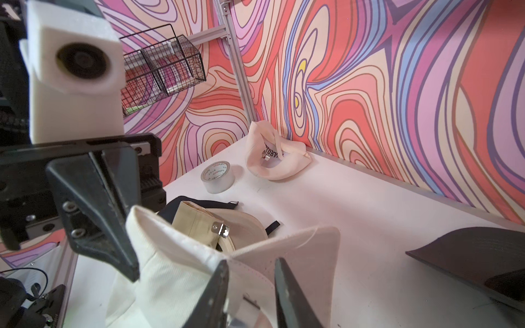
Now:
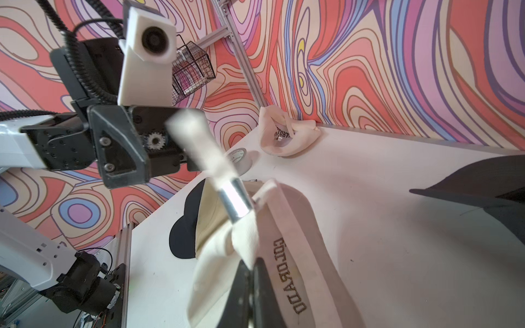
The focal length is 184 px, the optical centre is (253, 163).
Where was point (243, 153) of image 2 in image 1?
[226, 168]
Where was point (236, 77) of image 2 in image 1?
[228, 82]
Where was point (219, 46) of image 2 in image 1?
[214, 46]
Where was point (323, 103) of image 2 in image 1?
[316, 129]
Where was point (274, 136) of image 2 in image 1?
[262, 155]
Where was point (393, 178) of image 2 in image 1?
[383, 227]
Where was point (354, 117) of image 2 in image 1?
[346, 149]
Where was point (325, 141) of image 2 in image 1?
[314, 169]
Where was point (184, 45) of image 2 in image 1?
[175, 37]
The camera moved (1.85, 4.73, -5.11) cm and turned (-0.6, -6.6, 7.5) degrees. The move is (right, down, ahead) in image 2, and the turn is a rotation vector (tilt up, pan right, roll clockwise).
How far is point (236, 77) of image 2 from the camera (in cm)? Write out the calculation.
Match in image 1: (228, 82)
Lens distortion: small, but non-square pixels can throw off triangulation
Depth by eye ≈ 81.0 cm
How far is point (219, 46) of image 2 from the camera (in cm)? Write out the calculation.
Match in image 1: (214, 46)
Lens distortion: small, but non-square pixels can throw off triangulation
Depth by eye ≈ 74.5 cm
